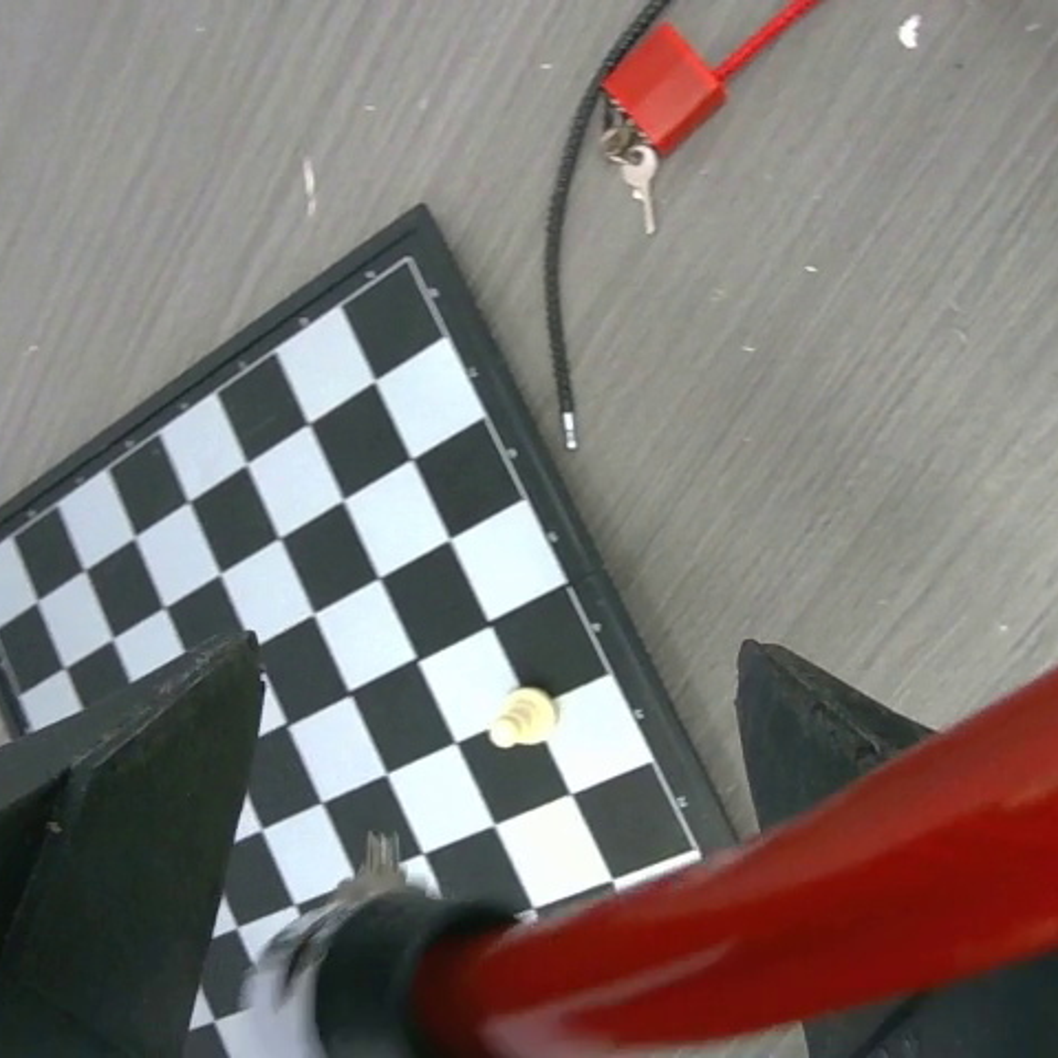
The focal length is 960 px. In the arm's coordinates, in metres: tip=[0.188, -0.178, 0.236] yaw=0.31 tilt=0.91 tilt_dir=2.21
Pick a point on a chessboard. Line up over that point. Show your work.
Chessboard: pixel (322, 505)
Spot straight below the gripper: (729, 564)
Error right in the image: about -0.162 m
Error up in the image: about 0.021 m
Image right, in the arm's axes = (cos(yaw), sin(yaw)) = (cos(0.31), sin(0.31)) = (0.952, 0.305)
Image up, in the arm's axes = (-sin(yaw), cos(yaw)) = (-0.305, 0.952)
Move = error right * image right + error up * image up = -0.162 * (0.952, 0.305) + 0.021 * (-0.305, 0.952) = (-0.161, -0.029) m
New position = tip + move = (0.188, -0.178) + (-0.161, -0.029) = (0.027, -0.207) m
Length of the move = sqrt((-0.161)^2 + (-0.029)^2) = 0.164 m
Lined up before the move (within 0.02 m)? 0.164 >= 0.02, so no
